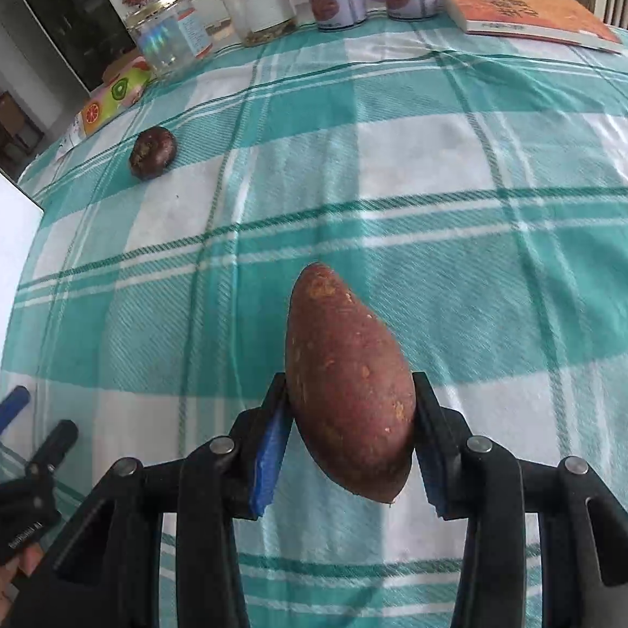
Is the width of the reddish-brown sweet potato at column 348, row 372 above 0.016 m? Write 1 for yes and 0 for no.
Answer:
1
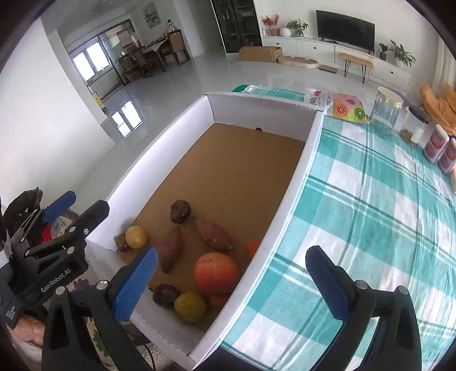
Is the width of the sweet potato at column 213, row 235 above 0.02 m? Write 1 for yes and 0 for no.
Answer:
1
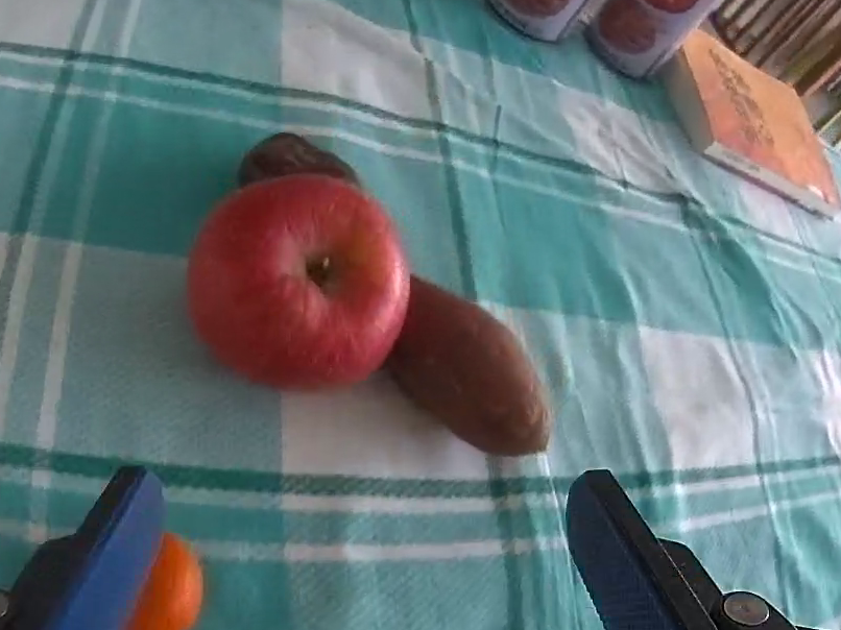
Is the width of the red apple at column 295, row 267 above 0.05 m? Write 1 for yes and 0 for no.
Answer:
1
